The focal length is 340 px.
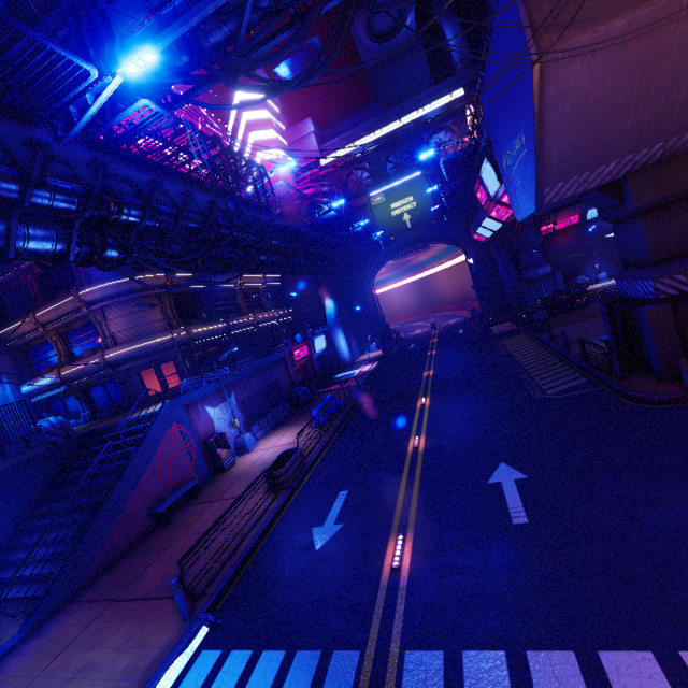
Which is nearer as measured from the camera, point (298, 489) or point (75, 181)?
point (75, 181)

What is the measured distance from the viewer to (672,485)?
26.3ft

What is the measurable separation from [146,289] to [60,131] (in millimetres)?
18897

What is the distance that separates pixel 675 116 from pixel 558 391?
33.2ft

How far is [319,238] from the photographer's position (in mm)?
26766

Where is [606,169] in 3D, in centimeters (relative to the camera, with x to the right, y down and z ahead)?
(910, -605, 1191)

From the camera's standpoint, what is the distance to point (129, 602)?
402 inches

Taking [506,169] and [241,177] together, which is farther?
[506,169]

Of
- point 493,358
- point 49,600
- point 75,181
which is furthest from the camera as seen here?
point 493,358

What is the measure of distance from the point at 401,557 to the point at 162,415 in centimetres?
1314

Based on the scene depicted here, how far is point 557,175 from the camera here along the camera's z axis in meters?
12.0

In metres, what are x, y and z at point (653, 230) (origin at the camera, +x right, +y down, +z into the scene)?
(11.20, -4.11, 12.47)

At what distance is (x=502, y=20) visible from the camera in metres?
10.6

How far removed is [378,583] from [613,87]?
14957mm

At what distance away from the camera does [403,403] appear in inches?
803

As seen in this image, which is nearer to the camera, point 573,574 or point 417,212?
point 573,574

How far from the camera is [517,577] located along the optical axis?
704 cm

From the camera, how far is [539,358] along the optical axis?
66.2 ft

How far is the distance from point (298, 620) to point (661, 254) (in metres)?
16.5

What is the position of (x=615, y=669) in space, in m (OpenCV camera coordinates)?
(4.01, 4.81, 5.09)

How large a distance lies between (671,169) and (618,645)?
46.5 feet

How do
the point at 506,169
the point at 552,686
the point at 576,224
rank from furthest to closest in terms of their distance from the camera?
the point at 576,224 → the point at 506,169 → the point at 552,686

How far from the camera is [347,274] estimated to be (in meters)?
42.1
